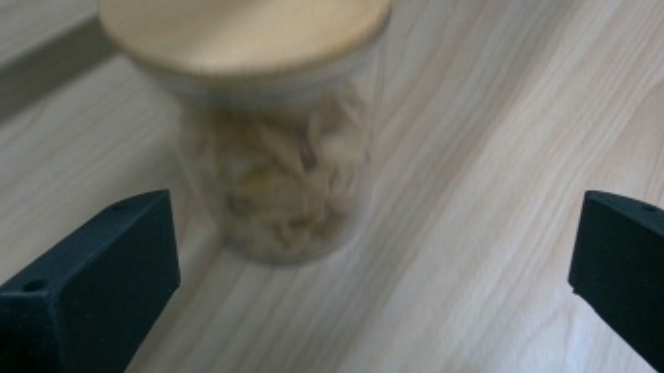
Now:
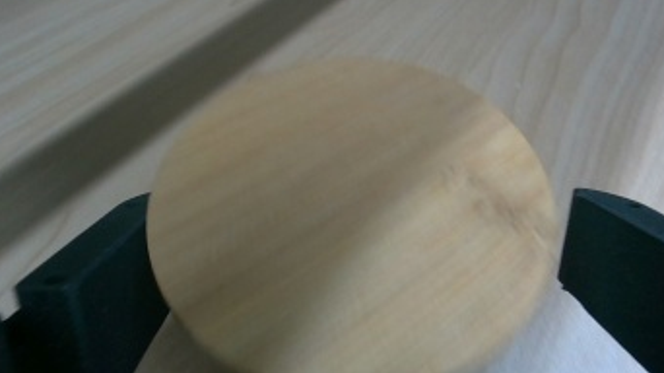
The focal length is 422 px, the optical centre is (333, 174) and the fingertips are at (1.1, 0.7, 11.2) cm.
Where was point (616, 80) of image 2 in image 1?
[535, 8]
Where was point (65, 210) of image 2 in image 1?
[41, 103]
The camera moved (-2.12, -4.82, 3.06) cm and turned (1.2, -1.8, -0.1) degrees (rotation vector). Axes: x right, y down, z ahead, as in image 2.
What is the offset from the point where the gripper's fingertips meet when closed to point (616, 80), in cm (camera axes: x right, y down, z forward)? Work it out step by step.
In image 1: (535, 8)
Lens distortion: small
Without the rotation = (535, 8) rotated by (-1.2, 1.8, 0.1) degrees = (550, 16)
Parallax in x = 550 - 616 = -66 px
Pixels from centre = 550 - 333 = 217 px
Depth = (focal length * move right - pixels from centre * move ahead) / parallax = (422 * (-2.12) - 217 * 3.06) / (-66) = (-894.64 - 664.02) / (-66) = -1558.66 / (-66) = 23.6 cm
Right of the camera: about 16.0 cm
Down from the camera: about -5.3 cm
Offset = (right, down, depth) - fingertips = (16.0, -5.3, 23.6) - (1.1, 0.7, 11.2) = (14.9, -6.0, 12.4) cm
Would closing now pinch that exact spot? no
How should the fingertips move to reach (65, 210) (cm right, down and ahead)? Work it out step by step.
In image 1: (41, 103)
Lens distortion: small
Without the rotation = (41, 103) rotated by (-1.2, 1.8, 0.1) degrees = (61, 113)
Parallax in y = 113 - 210 = -97 px
Pixels from centre = 113 - 174 = -61 px
Depth = (focal length * move down - pixels from centre * move ahead) / parallax = (422 * (-4.82) - (-61) * 3.06) / (-97) = (-2034.04 - (-186.66)) / (-97) = -1847.38 / (-97) = 19.0 cm
Right of the camera: about -12.2 cm
Down from the camera: about 1.7 cm
Offset = (right, down, depth) - fingertips = (-12.2, 1.7, 19.0) - (1.1, 0.7, 11.2) = (-13.3, 1.0, 7.8) cm
Would closing now pinch that exact spot? no
